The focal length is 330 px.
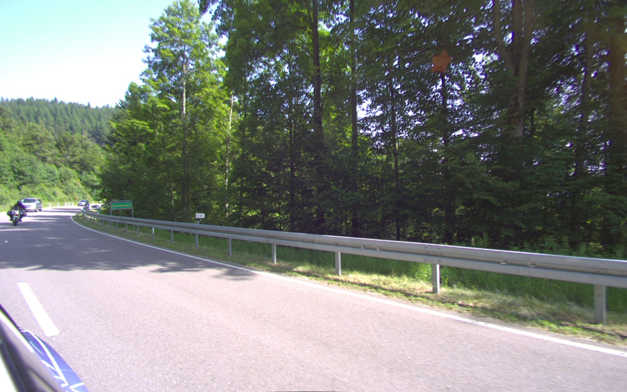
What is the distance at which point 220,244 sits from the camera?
1349 cm

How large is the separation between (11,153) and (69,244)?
8202 cm

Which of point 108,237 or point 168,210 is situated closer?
point 108,237

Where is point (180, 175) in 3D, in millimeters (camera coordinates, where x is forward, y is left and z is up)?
(30977, 12220, 1790)

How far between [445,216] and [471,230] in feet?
2.71

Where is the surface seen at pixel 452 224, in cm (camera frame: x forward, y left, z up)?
(920, -406, -82)

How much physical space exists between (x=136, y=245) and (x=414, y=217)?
32.1ft

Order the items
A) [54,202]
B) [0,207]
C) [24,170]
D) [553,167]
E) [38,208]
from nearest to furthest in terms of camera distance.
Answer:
[553,167] < [38,208] < [0,207] < [24,170] < [54,202]

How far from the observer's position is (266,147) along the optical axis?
51.7 feet

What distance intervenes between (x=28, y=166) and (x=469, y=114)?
9343 cm

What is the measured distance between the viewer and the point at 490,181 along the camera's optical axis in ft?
27.9

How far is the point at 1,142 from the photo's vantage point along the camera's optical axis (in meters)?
74.4

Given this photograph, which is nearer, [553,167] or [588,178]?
[553,167]

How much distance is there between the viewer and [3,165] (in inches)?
2634

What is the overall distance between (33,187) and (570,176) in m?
96.3

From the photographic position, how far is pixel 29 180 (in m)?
72.4

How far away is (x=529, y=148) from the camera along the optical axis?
334 inches

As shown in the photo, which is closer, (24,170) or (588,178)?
(588,178)

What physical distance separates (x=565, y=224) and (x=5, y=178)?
92.5 meters

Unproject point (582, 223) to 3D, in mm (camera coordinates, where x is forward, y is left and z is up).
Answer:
(9559, -8021, -813)

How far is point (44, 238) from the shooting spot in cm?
1399

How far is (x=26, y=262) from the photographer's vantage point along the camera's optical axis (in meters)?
8.19

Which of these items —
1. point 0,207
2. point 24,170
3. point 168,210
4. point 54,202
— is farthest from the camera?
point 54,202
